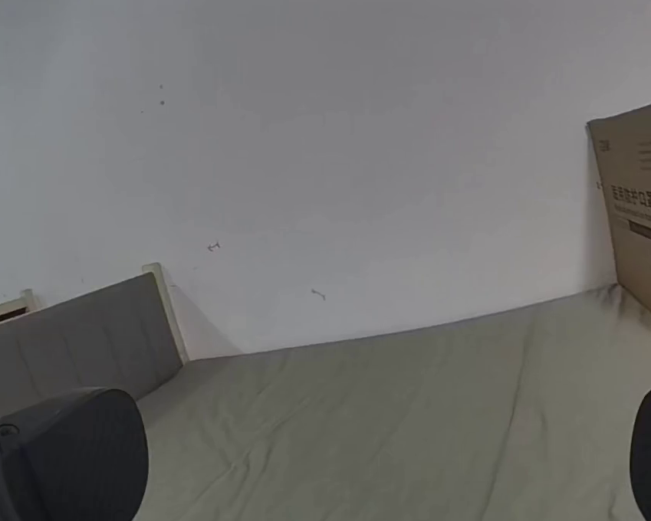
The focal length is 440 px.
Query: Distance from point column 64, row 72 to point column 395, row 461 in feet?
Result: Straight line: 6.1 feet.
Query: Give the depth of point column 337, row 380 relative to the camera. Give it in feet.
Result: Depth: 3.6 feet.
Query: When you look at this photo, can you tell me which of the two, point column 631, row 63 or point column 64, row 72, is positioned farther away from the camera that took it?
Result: Point column 64, row 72 is the more distant one.
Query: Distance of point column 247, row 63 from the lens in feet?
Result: The depth is 4.4 feet.
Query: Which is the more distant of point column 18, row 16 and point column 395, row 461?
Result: It's point column 18, row 16.
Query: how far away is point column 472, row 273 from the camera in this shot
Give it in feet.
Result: Around 4.1 feet.
